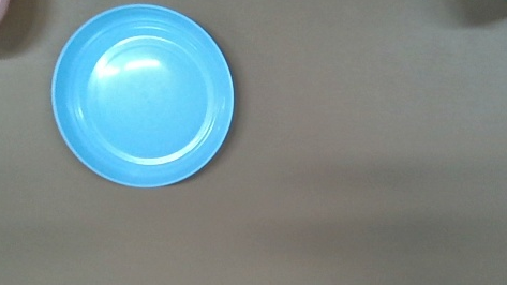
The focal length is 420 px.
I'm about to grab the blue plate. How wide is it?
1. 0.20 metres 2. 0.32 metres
1. 0.20 metres
